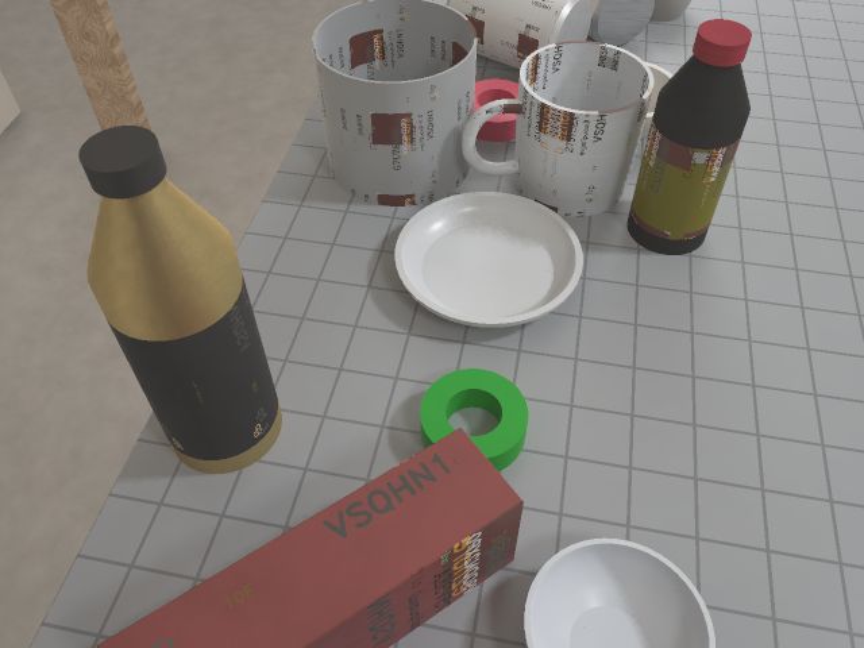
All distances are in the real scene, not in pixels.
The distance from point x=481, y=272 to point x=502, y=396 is 11 centimetres.
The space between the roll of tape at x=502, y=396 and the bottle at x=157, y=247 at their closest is 8 centimetres.
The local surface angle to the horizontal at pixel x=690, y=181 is 90 degrees.
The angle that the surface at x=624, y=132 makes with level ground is 89 degrees.
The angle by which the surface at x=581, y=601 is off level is 27 degrees.
